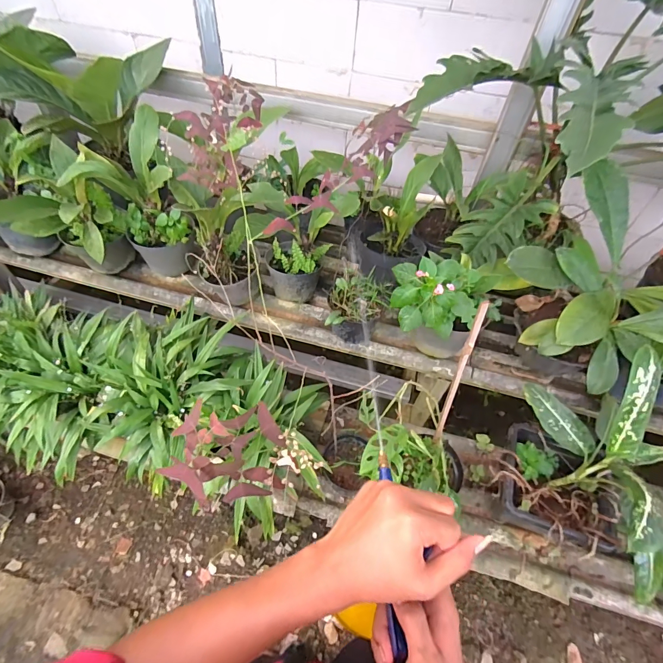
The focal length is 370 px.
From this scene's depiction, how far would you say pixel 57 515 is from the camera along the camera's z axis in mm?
1366

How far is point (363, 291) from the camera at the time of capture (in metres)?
0.94

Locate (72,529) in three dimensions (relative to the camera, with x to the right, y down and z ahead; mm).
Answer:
(-958, 731, 1356)

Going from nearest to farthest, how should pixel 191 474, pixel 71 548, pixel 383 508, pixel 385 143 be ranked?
pixel 383 508
pixel 191 474
pixel 385 143
pixel 71 548

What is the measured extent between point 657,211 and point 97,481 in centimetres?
246.5

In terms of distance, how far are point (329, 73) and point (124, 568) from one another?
6.447ft

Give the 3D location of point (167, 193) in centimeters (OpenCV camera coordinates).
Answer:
(-41.9, -35.1, 93.6)

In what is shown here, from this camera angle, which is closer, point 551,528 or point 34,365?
point 551,528

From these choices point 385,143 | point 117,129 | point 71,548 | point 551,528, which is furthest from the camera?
point 71,548

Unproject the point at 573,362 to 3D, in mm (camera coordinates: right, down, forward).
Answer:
(564, 73, 857)

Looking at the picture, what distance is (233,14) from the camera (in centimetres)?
134.5

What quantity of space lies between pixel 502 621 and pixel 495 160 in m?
1.53

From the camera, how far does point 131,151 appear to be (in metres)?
0.89

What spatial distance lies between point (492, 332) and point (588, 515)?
19.68 inches

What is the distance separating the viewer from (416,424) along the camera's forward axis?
3.881 feet

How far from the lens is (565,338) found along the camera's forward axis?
2.509 feet

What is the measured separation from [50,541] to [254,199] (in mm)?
1427

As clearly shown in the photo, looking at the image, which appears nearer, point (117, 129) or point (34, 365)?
point (34, 365)

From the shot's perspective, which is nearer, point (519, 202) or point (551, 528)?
point (551, 528)

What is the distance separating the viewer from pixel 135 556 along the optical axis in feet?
4.30

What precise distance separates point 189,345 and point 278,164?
57.6cm

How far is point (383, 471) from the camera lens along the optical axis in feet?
1.25

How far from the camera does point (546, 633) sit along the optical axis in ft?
4.09
